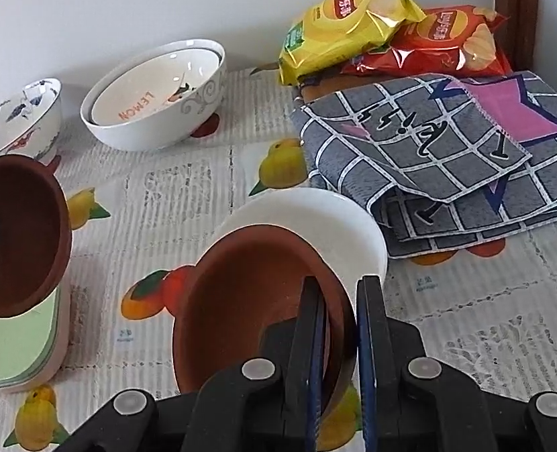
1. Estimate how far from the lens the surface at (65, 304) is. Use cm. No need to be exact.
roughly 33 cm
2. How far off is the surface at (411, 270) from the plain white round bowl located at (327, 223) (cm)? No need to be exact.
roughly 8 cm
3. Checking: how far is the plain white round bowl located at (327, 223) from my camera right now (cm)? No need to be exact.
roughly 30 cm
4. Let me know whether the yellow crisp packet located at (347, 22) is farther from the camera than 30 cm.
yes
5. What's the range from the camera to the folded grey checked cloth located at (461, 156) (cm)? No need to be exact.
roughly 33 cm
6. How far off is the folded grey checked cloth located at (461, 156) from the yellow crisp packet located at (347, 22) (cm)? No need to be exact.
roughly 21 cm
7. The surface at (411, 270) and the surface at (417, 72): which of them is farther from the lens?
the surface at (417, 72)
